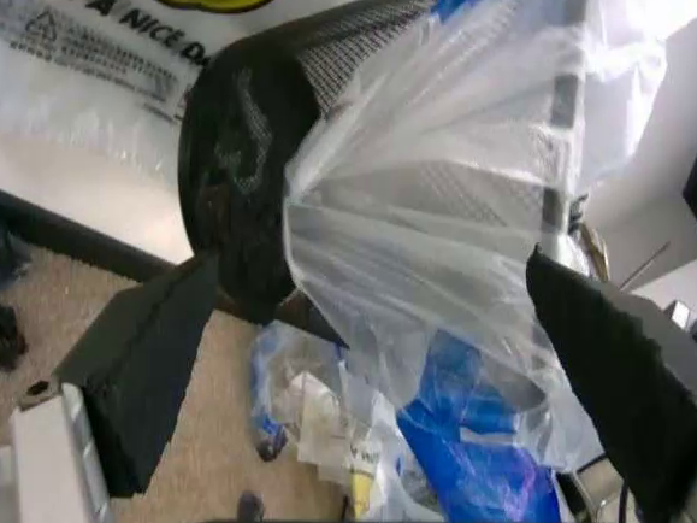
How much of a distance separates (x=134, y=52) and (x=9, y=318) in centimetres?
27.8

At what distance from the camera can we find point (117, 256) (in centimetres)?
51.5

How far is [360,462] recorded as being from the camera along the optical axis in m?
0.70

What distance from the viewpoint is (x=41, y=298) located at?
442mm

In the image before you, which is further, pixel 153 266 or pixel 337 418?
pixel 337 418

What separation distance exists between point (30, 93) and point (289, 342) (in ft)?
1.84

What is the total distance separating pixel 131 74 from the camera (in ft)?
1.01

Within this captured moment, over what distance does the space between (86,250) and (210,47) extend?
0.30 meters

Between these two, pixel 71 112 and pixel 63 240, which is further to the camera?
pixel 63 240

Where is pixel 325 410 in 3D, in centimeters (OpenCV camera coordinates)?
(-4.3, 20.8, 72.4)

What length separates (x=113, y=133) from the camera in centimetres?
33.3

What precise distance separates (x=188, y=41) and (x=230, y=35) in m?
0.03

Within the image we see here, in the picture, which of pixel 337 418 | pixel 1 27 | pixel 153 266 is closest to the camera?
pixel 1 27

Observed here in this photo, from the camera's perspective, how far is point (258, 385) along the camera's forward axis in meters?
0.69

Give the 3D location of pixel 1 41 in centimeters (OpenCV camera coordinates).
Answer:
(-22.2, -10.6, 24.1)

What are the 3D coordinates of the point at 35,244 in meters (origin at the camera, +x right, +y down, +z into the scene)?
(-0.375, -0.016, 0.450)

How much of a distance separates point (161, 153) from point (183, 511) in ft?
1.19

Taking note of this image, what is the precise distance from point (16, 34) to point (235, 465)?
51.5cm

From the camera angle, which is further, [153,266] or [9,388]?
[153,266]

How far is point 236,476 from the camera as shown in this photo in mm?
608

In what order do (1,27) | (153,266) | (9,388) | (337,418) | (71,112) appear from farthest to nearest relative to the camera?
(337,418), (153,266), (9,388), (71,112), (1,27)

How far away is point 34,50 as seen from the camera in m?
0.26

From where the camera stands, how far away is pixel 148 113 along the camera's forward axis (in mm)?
338
